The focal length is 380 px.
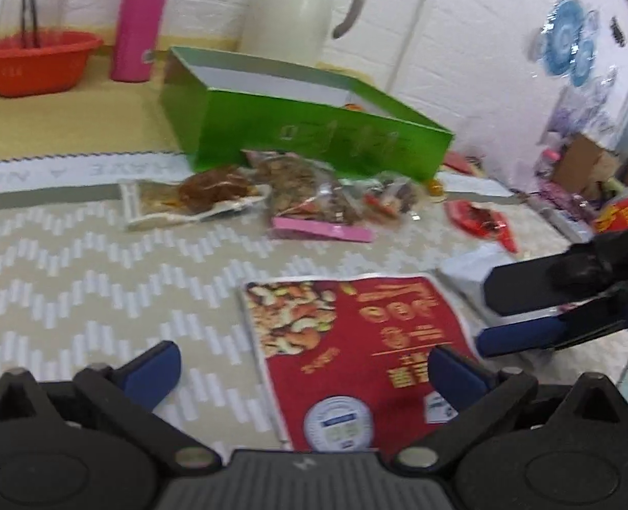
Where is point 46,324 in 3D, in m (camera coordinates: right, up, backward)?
(-0.120, -0.031, -0.138)

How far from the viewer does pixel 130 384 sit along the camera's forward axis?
0.331ft

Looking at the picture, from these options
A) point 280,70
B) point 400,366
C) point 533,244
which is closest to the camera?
point 400,366

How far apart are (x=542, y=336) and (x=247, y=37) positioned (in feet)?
1.783

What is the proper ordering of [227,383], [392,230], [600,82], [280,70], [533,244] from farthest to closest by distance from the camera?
[600,82]
[280,70]
[533,244]
[392,230]
[227,383]

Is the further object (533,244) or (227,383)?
(533,244)

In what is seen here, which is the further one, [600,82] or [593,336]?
[600,82]

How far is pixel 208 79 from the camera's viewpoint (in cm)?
42.6

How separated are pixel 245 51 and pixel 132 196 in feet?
1.333

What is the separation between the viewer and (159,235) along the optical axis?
21.3cm

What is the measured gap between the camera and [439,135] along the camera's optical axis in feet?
1.250

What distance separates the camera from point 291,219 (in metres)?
0.247

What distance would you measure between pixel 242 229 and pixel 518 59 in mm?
1104

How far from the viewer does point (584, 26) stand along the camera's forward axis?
94.2cm

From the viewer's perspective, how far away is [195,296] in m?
0.185

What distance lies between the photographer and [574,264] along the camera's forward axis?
4.68 inches

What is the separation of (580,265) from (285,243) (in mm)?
176

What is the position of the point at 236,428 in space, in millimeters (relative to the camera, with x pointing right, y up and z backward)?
(-30, -68, -136)

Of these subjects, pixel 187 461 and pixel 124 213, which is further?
pixel 124 213

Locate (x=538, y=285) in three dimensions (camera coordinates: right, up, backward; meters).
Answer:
(0.089, -0.012, -0.131)

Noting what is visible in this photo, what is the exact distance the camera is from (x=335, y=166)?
34.6 cm

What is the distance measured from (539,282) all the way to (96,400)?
15.2 centimetres

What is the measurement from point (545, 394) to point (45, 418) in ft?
0.397
